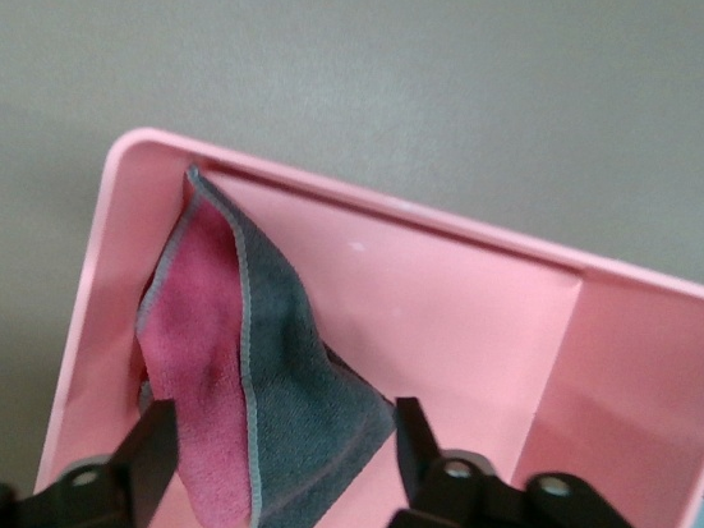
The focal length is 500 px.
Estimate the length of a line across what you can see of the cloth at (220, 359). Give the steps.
Physical span ≈ 15.8 cm
Opposite edges: (156, 270), (327, 508)
Span in the image = sqrt((327 - 156)^2 + (508 - 270)^2) = 293 px
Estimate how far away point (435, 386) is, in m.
0.283
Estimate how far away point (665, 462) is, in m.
0.199
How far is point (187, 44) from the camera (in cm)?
25.1
